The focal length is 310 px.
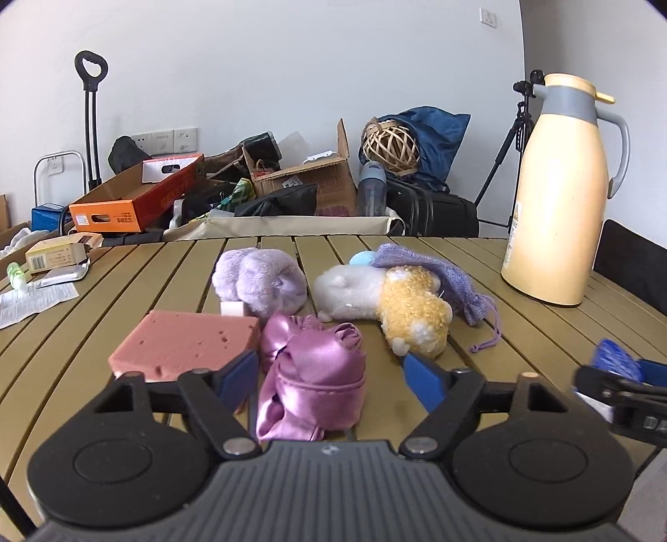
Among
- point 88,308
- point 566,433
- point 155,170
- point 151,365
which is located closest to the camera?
point 566,433

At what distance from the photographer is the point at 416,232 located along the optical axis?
1.950 ft

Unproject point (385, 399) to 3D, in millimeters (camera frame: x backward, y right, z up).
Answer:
(-205, 38, -84)

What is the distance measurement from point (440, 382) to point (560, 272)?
1.111 ft

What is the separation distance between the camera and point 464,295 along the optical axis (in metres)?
0.290

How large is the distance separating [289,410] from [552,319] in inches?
12.79

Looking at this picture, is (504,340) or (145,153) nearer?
(504,340)

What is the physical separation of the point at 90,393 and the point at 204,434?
0.199m

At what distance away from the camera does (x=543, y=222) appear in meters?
0.324

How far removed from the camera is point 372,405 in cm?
19.8

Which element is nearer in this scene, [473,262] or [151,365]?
[151,365]

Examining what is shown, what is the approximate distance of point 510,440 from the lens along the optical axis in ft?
0.181

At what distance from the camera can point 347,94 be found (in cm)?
95.9

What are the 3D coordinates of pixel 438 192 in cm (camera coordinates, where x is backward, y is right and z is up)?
(-90.3, 33.3, 26.8)

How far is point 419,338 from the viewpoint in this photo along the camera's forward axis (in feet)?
0.746

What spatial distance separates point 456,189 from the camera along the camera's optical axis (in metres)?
1.159

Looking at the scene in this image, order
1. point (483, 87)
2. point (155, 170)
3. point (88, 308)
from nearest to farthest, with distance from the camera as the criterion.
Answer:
point (88, 308) < point (155, 170) < point (483, 87)

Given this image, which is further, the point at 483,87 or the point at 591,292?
the point at 483,87

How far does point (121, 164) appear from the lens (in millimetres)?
792

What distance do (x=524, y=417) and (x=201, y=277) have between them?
390 millimetres

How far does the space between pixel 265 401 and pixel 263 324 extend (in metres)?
0.102

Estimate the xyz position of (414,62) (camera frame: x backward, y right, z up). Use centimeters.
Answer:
(-94.1, 31.2, 82.0)

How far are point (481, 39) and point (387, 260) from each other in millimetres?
1350
